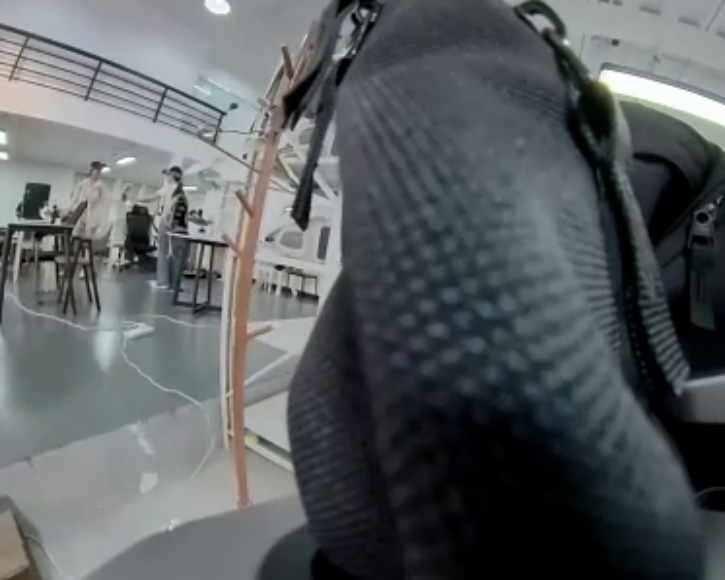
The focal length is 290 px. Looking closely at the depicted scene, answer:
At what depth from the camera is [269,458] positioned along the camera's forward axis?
51.95 inches

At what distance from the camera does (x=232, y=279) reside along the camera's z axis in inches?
55.72

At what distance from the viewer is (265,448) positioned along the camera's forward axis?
1348 millimetres

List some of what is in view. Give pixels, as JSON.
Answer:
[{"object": "coat rack pole", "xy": [240, 359]}]

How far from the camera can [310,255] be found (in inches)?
50.21

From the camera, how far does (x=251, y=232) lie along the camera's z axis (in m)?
0.793

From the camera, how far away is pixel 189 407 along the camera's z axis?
1.330m

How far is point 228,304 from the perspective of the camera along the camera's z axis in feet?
4.657
